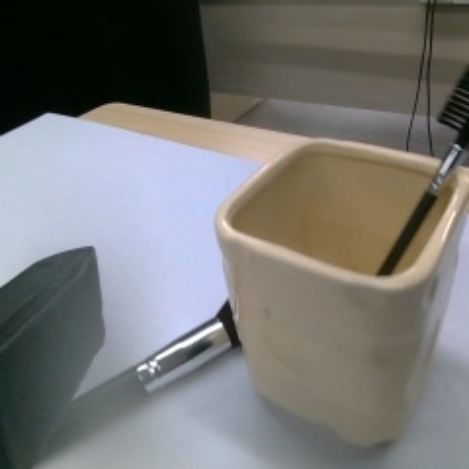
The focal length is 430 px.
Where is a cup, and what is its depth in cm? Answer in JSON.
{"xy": [339, 325], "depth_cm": 14.2}
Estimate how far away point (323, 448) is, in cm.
19.5
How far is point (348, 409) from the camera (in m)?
0.171
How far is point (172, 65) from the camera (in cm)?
124.5
